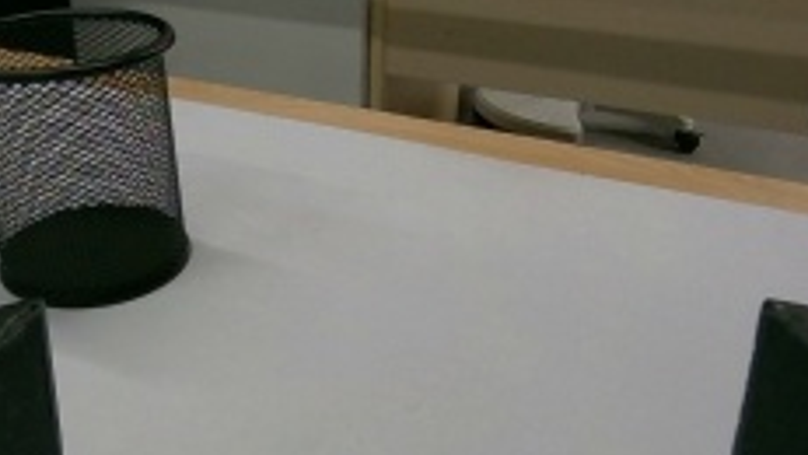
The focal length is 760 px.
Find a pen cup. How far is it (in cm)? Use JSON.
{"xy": [64, 155], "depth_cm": 27.3}
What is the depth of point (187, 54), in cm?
171.4
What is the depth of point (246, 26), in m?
1.62
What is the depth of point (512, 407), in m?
0.26
